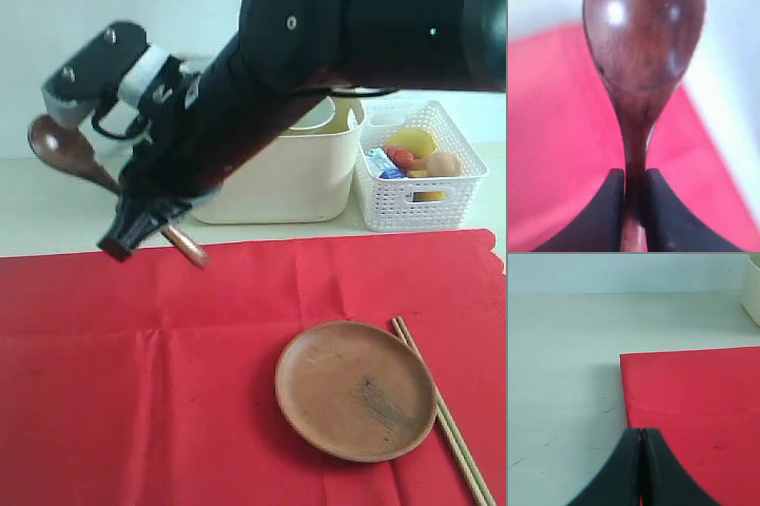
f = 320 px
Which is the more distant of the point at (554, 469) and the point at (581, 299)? the point at (581, 299)
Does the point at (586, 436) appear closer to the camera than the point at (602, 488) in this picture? no
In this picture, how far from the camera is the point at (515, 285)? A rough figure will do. 64 cm
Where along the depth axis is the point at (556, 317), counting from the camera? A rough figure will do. 57 cm
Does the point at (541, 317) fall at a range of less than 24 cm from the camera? no
